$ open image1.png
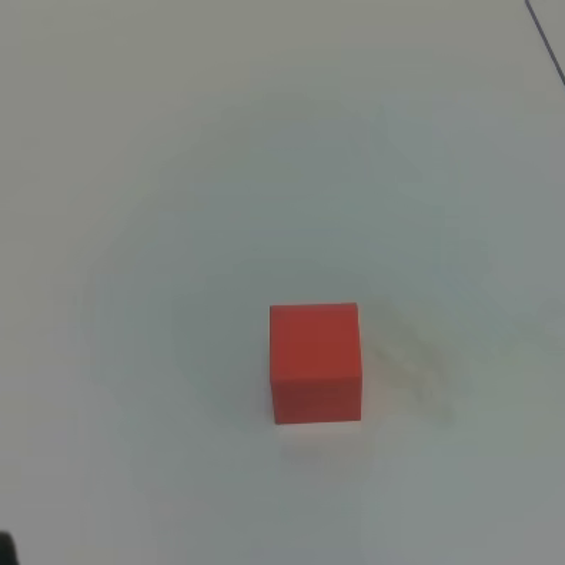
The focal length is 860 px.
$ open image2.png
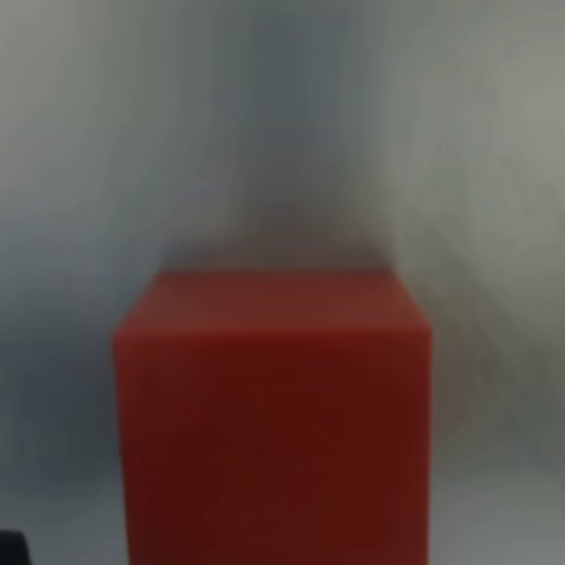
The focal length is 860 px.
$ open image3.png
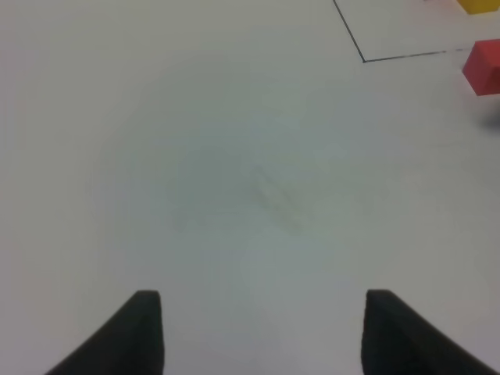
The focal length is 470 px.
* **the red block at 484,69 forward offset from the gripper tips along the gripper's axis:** 38 centimeters.
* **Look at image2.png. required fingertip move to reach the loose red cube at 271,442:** Left: 1 centimeter, up: 2 centimeters, back: 0 centimeters.
